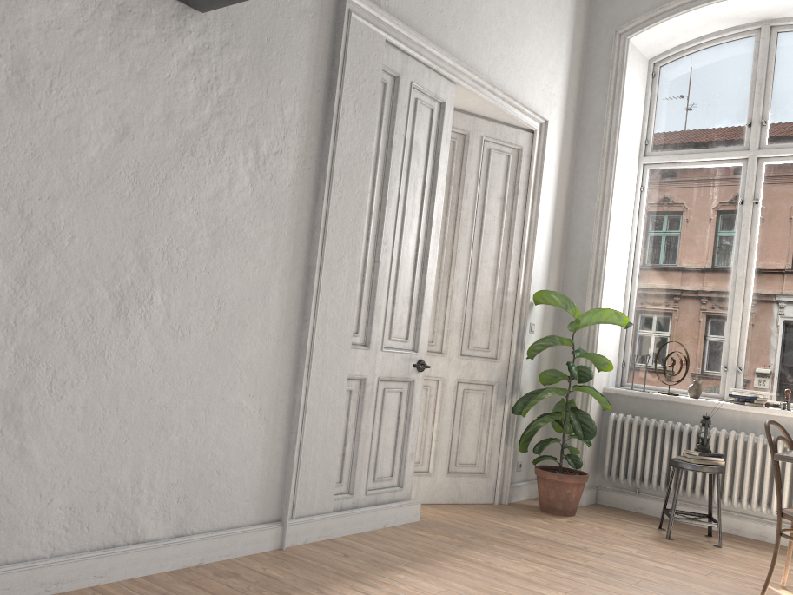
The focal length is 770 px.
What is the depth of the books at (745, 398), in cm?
570.1
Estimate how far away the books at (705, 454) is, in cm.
534.3
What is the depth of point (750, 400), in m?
5.692
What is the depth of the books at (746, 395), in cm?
569.1
